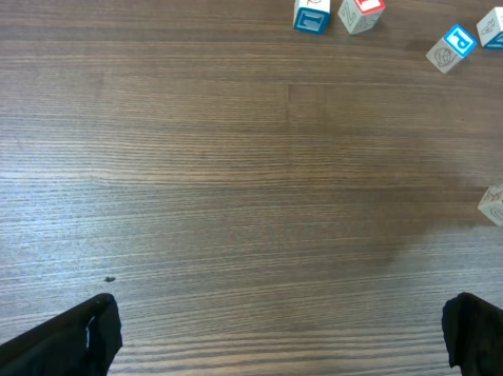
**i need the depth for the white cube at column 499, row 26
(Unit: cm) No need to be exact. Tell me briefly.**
Depth: 36cm.

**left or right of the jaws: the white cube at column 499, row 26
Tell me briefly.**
I'm going with right.

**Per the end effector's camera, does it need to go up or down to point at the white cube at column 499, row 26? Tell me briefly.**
Up, in its own frame.

